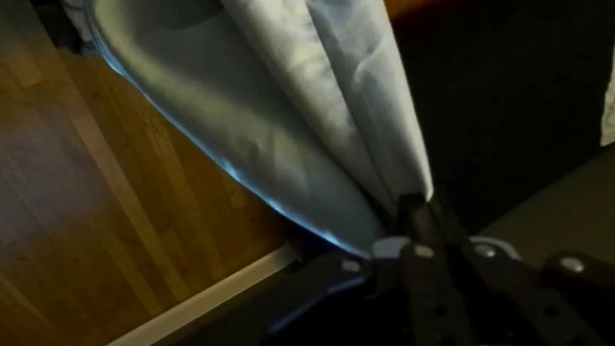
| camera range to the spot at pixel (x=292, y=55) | 0.18 m |
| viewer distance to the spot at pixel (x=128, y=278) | 2.24 m |
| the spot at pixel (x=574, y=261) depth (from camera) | 0.12 m |
